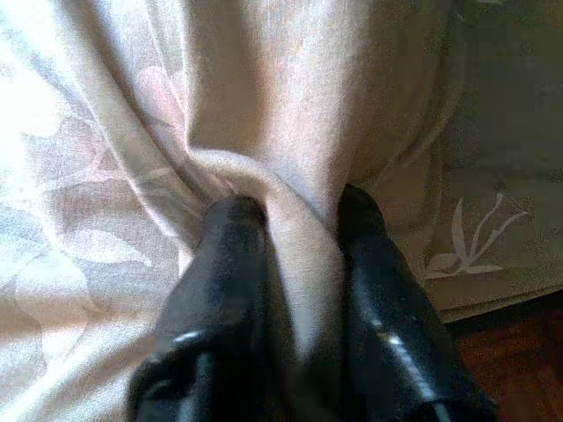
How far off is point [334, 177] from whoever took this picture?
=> Point [334, 177] sits 2.6 inches from the camera.
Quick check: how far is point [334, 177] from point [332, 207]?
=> The straight-line distance between point [334, 177] and point [332, 207] is 0.2 inches.
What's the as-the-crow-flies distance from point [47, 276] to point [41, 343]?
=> Measured in 3D, the distance from point [47, 276] to point [41, 343] is 0.7 inches.
